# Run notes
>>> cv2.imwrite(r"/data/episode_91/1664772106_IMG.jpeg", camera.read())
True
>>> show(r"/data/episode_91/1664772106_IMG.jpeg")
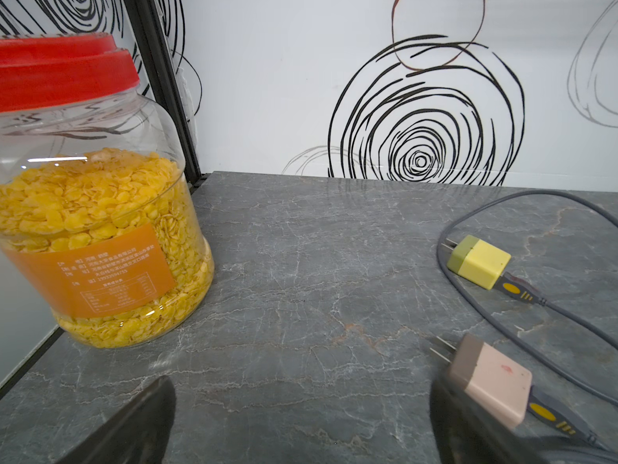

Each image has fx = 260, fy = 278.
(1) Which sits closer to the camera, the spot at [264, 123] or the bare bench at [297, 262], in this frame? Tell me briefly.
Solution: Going with the bare bench at [297, 262].
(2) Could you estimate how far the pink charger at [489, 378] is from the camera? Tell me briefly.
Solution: Close to 7.1 inches.
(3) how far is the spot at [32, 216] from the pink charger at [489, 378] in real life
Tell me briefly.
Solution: Estimated: 12.0 inches.
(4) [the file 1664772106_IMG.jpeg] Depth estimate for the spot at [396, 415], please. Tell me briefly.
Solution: Approximately 7.4 inches.
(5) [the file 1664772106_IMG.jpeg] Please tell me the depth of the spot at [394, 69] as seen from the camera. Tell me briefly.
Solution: Around 16.4 inches.
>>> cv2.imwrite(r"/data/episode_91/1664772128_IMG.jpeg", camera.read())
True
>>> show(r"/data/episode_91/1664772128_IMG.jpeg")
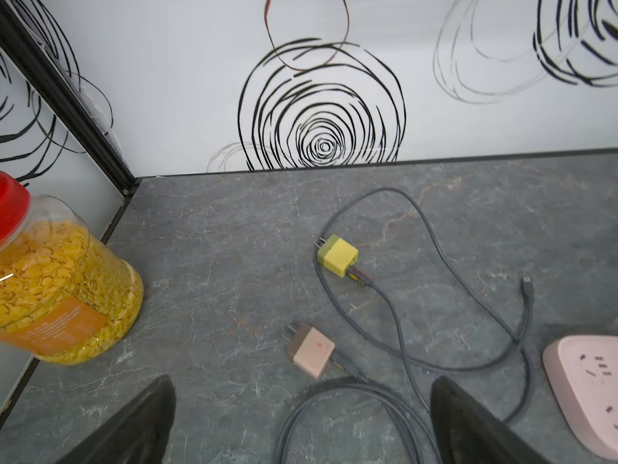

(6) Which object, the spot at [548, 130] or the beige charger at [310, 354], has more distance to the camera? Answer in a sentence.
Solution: The spot at [548, 130] is farther.
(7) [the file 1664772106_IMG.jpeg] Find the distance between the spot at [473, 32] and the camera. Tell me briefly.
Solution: Approximately 14.9 inches.
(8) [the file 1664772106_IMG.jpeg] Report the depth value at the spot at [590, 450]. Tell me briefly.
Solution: 6.7 inches, roughly.
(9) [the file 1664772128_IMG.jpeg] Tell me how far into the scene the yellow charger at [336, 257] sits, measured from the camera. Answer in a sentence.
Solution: It's 14.4 inches away.
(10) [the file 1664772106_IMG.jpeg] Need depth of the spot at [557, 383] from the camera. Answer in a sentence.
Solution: I'd say 8.0 inches.
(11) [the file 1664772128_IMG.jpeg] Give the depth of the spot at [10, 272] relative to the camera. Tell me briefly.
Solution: About 9.4 inches.
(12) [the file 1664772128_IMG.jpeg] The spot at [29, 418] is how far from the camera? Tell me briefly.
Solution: Approximately 11.7 inches.
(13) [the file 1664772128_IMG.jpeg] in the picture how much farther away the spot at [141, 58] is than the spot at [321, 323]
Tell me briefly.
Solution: 3.5 inches, approximately.
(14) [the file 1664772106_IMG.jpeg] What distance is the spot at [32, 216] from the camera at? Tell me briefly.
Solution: 6.0 inches or so.
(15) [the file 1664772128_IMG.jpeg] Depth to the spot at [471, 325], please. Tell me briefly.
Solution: 12.8 inches or so.
